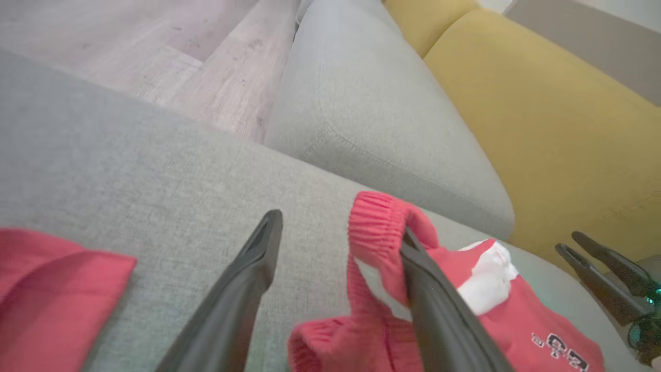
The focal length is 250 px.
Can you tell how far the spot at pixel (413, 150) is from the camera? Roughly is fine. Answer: Roughly 18 in.
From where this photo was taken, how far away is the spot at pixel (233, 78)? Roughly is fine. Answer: Roughly 35 in.
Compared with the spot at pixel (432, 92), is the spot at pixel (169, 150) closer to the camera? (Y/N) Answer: Y.
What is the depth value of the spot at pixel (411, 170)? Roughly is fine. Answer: Roughly 17 in.
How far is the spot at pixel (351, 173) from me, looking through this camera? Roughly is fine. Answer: Roughly 16 in.
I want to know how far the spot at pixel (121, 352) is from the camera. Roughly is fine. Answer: Roughly 4 in.
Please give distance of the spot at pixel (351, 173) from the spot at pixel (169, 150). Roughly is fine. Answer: Roughly 11 in.
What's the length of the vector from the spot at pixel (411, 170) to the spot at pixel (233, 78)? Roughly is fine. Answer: Roughly 31 in.
